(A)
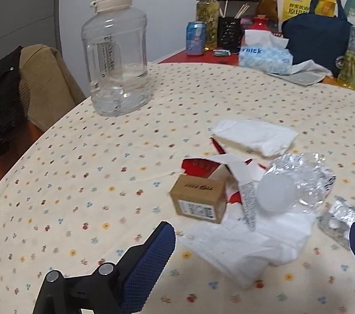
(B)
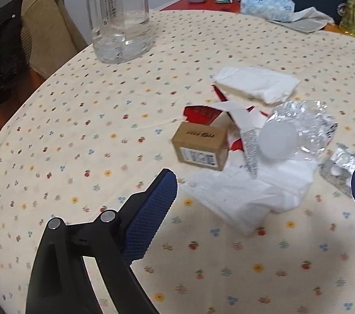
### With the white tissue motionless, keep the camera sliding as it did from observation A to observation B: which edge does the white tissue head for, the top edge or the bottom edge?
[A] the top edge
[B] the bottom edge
[A]

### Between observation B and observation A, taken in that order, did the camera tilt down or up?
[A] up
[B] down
[A]

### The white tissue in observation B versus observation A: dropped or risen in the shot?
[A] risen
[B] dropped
[A]

